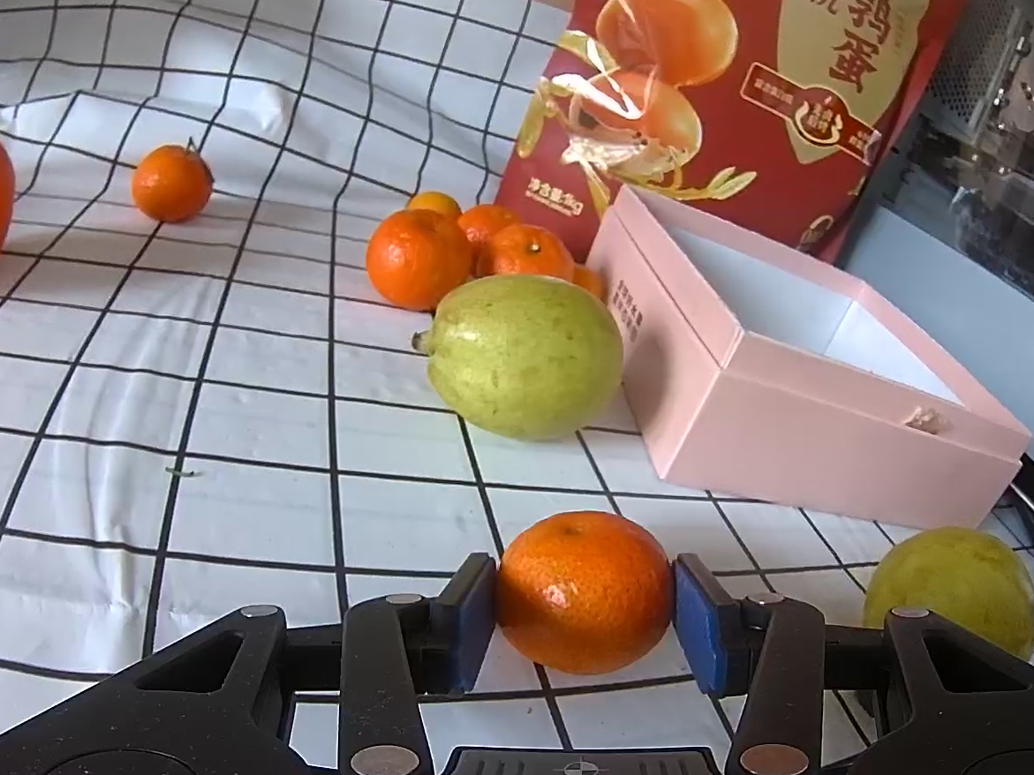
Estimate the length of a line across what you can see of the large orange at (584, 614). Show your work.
Actual span ≈ 3.6 cm
Opposite edges: (584, 511), (584, 673)
Span in the image = 673 - 511 = 162 px
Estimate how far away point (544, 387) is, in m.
0.210
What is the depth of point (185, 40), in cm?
30.1
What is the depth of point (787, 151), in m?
0.402
